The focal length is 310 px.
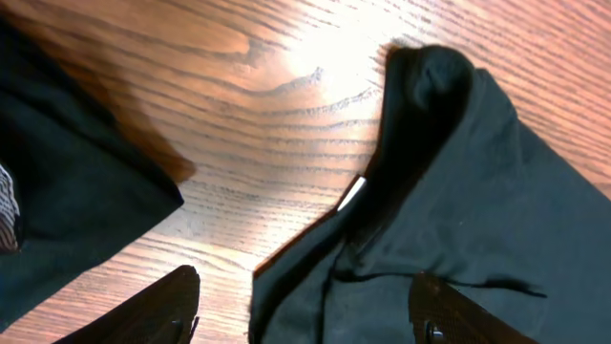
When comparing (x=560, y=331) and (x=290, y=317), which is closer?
(x=290, y=317)

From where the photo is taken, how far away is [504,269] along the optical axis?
23.6 centimetres

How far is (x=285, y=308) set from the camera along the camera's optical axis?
0.215 m

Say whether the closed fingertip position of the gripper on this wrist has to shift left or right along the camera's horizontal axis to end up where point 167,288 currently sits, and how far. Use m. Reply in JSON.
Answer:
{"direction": "left", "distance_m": 0.033}

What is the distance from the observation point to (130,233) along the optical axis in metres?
0.157

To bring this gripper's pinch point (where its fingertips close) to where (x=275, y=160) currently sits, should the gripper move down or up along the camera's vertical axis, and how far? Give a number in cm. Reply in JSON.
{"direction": "up", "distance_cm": 4.1}

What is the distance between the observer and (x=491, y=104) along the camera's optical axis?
0.175m

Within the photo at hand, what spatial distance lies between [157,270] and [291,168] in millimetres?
109

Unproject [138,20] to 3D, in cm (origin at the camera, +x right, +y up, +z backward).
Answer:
(-7.9, 7.1, -14.4)

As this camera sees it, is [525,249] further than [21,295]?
Yes

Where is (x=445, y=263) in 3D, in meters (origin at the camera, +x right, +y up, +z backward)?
(0.099, -0.065, -0.221)

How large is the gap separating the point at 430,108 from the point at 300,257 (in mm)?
122

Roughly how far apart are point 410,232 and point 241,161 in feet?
0.382

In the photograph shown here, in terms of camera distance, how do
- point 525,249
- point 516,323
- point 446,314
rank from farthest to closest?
1. point 516,323
2. point 525,249
3. point 446,314

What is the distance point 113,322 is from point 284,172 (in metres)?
0.128

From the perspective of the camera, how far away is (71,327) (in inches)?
8.09

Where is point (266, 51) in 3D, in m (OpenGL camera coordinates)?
(-0.020, 0.061, -0.155)

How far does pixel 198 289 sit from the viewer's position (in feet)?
0.325

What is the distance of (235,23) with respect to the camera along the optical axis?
0.149 metres

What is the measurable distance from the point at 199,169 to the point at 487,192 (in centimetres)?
18.1

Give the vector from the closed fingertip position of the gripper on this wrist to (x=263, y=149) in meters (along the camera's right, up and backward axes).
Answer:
(-0.024, 0.047, -0.079)

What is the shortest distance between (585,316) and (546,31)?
0.257m

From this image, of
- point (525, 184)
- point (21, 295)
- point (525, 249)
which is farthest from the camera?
point (525, 249)

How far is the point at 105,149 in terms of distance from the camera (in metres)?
0.142

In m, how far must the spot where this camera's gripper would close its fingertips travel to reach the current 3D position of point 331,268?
0.118

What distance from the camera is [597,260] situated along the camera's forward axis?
0.245 m

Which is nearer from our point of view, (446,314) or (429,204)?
(446,314)
